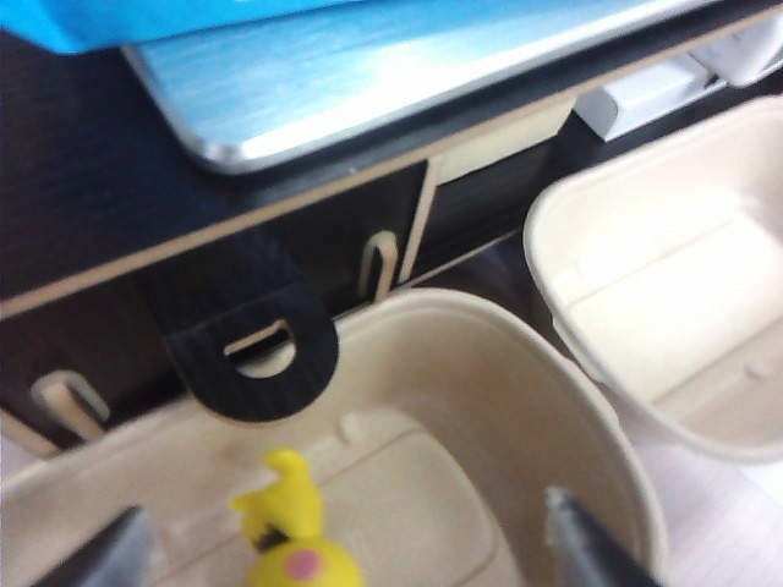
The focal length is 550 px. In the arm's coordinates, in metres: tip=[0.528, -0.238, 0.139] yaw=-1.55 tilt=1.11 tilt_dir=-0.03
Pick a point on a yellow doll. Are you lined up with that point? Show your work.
Yellow doll: at (293, 538)
Where the gripper would land if it went straight down: (339, 571)
Gap right in the image ≈ -0.013 m
Gap up in the image ≈ 0.008 m
Image right, in the arm's axes = (cos(yaw), sin(yaw)) = (cos(-1.55), sin(-1.55)) = (0.021, -1.000)
Image up, in the arm's axes = (-sin(yaw), cos(yaw)) = (1.000, 0.021)
Move = gap right × image right + gap up × image up = -0.013 × (0.021, -1.000) + 0.008 × (1.000, 0.021) = (0.008, 0.013) m
New position = tip + move = (0.528, -0.238) + (0.008, 0.013) = (0.536, -0.225) m
Distance to move = √(0.008² + 0.013²) = 0.015 m
Lined up (within 0.02 m)? 0.015 < 0.02, so yes
